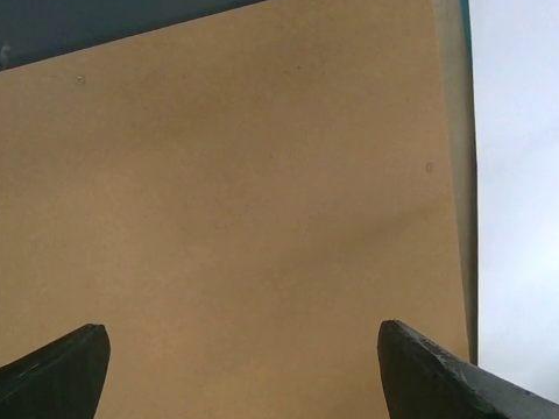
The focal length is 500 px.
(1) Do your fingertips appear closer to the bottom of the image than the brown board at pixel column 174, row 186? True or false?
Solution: True.
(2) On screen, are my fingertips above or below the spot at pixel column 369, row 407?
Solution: Above.
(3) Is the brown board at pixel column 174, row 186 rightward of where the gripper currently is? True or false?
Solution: False.
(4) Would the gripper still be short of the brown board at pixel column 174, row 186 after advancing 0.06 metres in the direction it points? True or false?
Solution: True.
